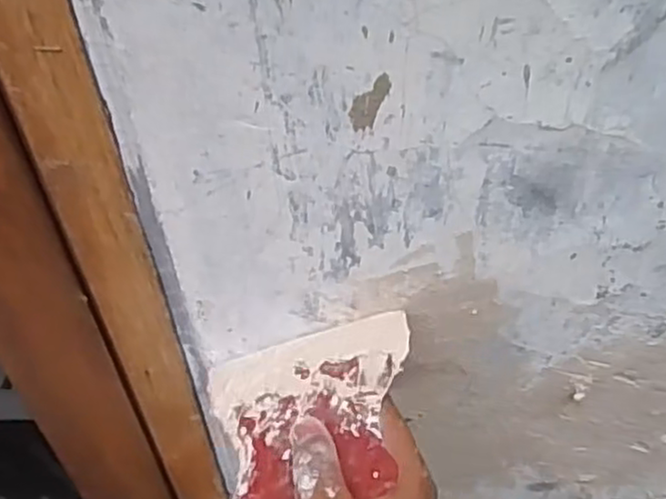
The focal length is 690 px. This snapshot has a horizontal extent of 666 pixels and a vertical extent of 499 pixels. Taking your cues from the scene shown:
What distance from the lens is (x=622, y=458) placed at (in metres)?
0.541

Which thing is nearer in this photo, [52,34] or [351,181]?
[52,34]

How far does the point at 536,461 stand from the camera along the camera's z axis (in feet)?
1.761

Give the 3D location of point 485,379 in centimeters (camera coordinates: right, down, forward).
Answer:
(10.2, 8.7, 45.8)

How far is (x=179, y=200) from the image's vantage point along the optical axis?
0.338 m

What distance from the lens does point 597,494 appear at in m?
0.587

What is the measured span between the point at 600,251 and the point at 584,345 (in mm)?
88

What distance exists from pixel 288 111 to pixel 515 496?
0.425 metres

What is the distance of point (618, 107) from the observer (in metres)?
0.304

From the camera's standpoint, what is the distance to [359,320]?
1.328 feet

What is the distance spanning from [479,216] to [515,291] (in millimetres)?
66

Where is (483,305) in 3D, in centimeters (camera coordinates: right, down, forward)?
(8.8, 3.3, 39.9)

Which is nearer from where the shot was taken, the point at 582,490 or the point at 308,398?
the point at 308,398

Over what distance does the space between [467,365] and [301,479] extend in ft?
0.504

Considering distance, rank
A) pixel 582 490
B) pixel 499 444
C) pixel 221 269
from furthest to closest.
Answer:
pixel 582 490, pixel 499 444, pixel 221 269

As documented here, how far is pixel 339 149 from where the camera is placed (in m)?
0.319

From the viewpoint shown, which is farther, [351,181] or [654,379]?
[654,379]

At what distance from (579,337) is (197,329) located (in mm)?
233

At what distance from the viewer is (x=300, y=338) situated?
41.2 cm

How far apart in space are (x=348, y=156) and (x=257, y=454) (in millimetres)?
169

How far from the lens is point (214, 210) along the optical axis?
1.122 feet

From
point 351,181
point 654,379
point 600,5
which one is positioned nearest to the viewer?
point 600,5

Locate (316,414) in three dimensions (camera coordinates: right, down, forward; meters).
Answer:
(-0.008, 0.087, 0.372)
